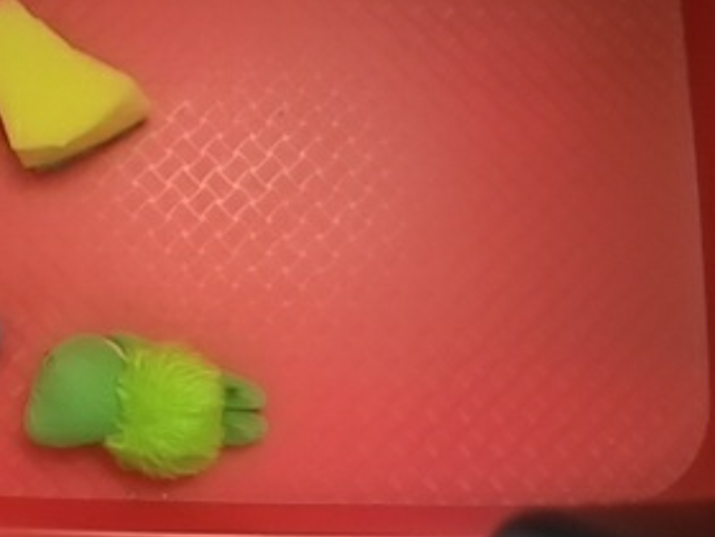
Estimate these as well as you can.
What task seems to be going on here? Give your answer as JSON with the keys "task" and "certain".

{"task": "picking up or sorting objects in a tray", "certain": false}

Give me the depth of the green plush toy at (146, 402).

Close to 24.8 cm.

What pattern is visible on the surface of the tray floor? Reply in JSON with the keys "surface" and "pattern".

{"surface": "tray floor", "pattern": "woven crisscross texture"}

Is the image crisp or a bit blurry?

A bit blurry

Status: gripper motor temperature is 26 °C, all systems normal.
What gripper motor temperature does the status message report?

26 °C

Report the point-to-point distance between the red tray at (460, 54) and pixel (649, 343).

The distance is about 12.2 cm.

